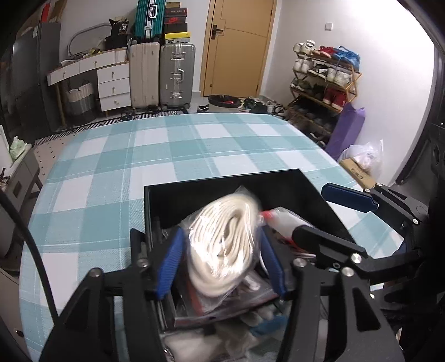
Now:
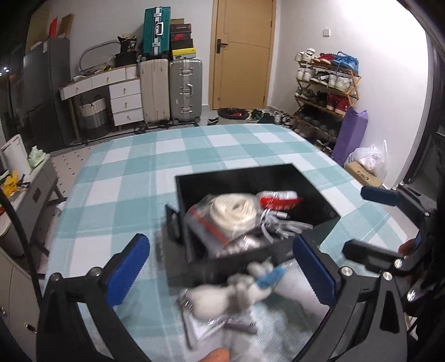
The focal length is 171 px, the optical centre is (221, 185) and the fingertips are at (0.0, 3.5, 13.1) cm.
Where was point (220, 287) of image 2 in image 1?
[205, 334]
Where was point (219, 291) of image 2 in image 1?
[204, 340]
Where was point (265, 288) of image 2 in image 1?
[262, 336]
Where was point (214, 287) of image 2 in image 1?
[198, 335]
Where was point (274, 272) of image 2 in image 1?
[273, 321]
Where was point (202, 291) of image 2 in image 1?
[183, 341]
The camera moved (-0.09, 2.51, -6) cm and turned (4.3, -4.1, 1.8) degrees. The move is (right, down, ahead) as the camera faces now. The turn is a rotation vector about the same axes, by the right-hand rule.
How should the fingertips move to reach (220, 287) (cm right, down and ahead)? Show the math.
In image 1: (205, 334)
Lens distortion: too large to triangulate
Depth by eye ≈ 15.6 cm
Right of the camera ≈ -0.1 cm
Down from the camera ≈ 10.6 cm
From the fingertips = (right, down, depth) - fingertips = (-0.1, 10.6, 15.6) - (0.0, 3.5, 13.1) = (-0.1, 7.1, 2.5) cm
Is that point where the fingertips would close? no
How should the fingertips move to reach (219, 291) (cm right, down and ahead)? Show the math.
In image 1: (204, 340)
Lens distortion: too large to triangulate
Depth by eye ≈ 14.2 cm
Right of the camera ≈ -0.2 cm
Down from the camera ≈ 10.2 cm
From the fingertips = (right, down, depth) - fingertips = (-0.2, 10.2, 14.2) - (0.0, 3.5, 13.1) = (-0.2, 6.7, 1.1) cm
Is that point where the fingertips would close? no
